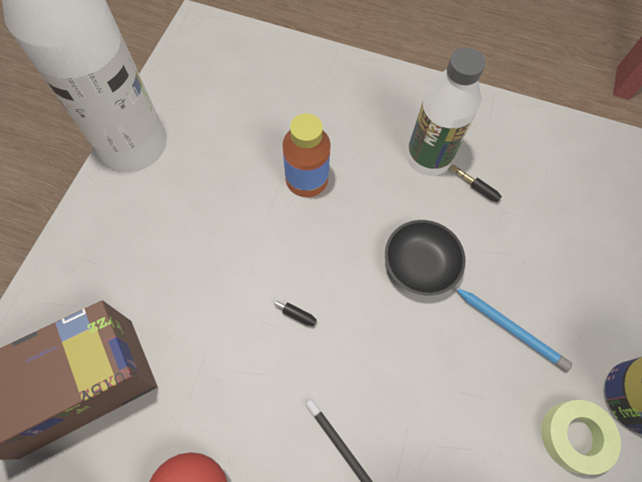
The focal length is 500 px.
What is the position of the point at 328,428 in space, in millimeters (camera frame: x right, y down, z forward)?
(7, 166, 445)

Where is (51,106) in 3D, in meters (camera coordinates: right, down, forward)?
(-0.805, -0.402, 1.501)

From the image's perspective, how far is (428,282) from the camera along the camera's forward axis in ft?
1.650

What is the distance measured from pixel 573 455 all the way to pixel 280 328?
11.01 inches

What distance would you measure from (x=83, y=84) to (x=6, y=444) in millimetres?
291

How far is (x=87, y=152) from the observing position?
56.84 inches

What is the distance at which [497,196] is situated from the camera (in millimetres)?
534

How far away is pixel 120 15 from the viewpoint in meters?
1.644

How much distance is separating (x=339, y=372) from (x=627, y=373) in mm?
253

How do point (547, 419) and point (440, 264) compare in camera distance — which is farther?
point (440, 264)

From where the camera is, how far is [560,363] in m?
0.470

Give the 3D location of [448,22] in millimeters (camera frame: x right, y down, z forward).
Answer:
(425, -725, 1665)

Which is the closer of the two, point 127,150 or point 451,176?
point 127,150

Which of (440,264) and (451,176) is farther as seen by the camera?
(451,176)

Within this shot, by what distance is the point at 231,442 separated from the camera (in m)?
0.446

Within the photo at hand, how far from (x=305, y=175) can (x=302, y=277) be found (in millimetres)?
102

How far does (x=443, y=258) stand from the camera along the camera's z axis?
20.20 inches

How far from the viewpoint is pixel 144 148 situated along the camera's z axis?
524mm

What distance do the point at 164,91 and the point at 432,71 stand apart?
12.68 inches

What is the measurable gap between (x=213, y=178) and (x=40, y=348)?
0.238 meters

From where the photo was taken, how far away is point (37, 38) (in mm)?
373
